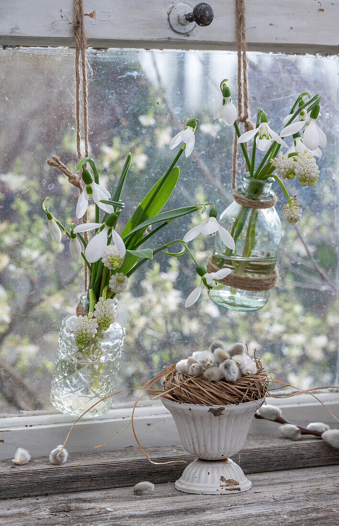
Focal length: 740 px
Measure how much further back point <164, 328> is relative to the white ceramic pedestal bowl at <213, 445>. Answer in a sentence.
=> Seen from the camera, point <164, 328> lies further off than the white ceramic pedestal bowl at <213, 445> by about 11.9 cm.
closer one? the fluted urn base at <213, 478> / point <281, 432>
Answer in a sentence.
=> Of point <281, 432> and the fluted urn base at <213, 478>, the one nearer the lens is the fluted urn base at <213, 478>.
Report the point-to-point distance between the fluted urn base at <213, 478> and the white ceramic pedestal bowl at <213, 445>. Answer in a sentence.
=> The distance separating the fluted urn base at <213, 478> and the white ceramic pedestal bowl at <213, 445> is roughly 2.6 cm.
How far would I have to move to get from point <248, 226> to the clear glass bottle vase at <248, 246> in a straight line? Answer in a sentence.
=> Going straight from point <248, 226> to the clear glass bottle vase at <248, 246> covers 1.7 cm.
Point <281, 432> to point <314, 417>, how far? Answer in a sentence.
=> The distance of point <281, 432> from point <314, 417> is about 5.6 cm.
